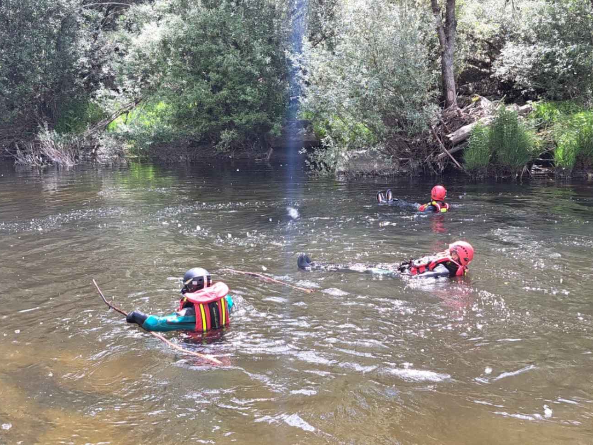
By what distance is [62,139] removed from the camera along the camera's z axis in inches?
1165

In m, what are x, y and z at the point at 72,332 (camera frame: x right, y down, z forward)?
(-2.65, 1.31, 6.83)

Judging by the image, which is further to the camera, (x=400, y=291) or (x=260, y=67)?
(x=260, y=67)

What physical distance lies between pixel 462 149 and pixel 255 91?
10252 mm

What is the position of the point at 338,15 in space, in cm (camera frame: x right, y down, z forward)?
(153, -748, 2087)

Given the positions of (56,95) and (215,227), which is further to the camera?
(56,95)

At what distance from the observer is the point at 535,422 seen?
4775mm

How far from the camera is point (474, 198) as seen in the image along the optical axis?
16.0 meters

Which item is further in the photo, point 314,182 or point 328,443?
point 314,182

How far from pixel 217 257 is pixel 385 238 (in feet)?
11.3

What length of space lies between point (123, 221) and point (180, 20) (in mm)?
15270

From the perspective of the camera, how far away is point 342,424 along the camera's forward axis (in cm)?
480

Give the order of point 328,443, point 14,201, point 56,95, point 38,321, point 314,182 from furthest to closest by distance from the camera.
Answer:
point 56,95, point 314,182, point 14,201, point 38,321, point 328,443

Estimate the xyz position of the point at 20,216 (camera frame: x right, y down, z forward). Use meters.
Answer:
(-6.81, -0.14, 14.15)

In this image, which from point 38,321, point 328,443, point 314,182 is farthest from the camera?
point 314,182

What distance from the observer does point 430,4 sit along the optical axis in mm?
22201

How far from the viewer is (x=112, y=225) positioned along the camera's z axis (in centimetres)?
1297

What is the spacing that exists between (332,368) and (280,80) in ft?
76.1

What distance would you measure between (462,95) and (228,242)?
15.8 m

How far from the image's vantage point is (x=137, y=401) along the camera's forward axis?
521 centimetres

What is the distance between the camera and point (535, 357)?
19.6ft

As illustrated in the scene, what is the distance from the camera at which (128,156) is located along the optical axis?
30.9 meters

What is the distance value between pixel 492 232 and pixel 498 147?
8.15 metres
